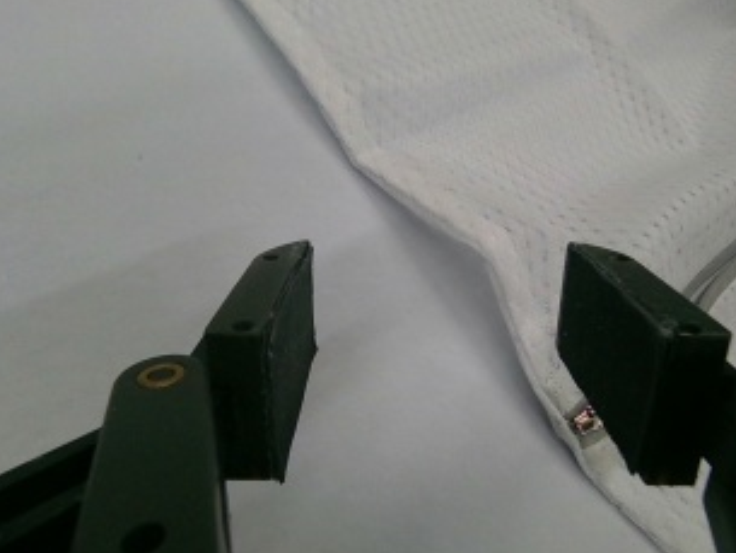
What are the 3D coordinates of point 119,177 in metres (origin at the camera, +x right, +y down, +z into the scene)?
(-0.069, -0.028, 0.147)

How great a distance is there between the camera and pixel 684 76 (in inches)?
9.34

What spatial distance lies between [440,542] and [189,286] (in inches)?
3.69

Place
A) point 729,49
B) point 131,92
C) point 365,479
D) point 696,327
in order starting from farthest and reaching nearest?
point 729,49 → point 131,92 → point 365,479 → point 696,327

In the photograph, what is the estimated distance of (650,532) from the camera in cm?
14.8

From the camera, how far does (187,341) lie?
13.6 centimetres

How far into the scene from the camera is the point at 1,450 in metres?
0.116

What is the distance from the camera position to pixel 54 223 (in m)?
0.138

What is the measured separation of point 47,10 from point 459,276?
0.492 feet

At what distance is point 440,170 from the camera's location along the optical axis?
0.567 ft

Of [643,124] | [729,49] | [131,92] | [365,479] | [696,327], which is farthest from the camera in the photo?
[729,49]

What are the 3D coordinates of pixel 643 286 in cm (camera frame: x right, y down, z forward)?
(4.5, 0.2, 8.4)

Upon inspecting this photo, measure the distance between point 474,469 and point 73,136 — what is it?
0.477 feet

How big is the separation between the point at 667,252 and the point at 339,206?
0.377 ft

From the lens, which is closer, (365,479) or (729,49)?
(365,479)

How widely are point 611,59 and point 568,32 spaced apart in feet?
0.074

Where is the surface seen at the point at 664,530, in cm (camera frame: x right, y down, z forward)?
(8.6, 7.4, 14.8)

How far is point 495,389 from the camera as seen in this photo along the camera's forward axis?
154 millimetres

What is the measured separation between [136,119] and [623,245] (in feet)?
0.521

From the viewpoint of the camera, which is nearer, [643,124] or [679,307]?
[679,307]

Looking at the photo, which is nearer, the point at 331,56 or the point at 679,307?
the point at 679,307

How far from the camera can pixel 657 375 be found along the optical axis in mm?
72

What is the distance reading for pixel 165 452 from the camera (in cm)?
5.7
